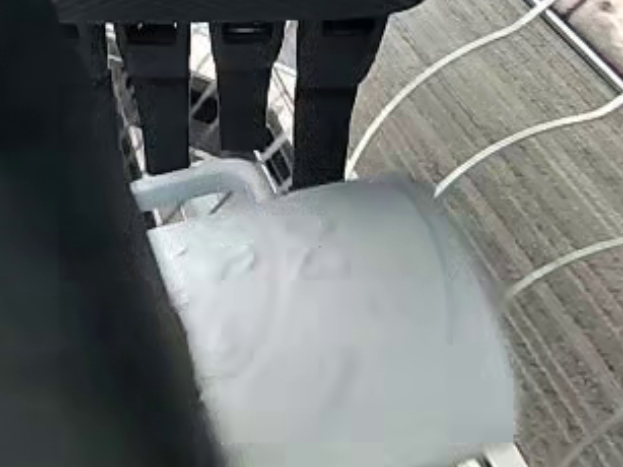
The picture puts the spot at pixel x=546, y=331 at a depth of 64.8 centimetres.
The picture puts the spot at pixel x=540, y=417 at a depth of 63.9 centimetres.
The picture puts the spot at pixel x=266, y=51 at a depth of 12.6 centimetres.
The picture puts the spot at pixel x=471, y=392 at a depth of 10.7 centimetres.
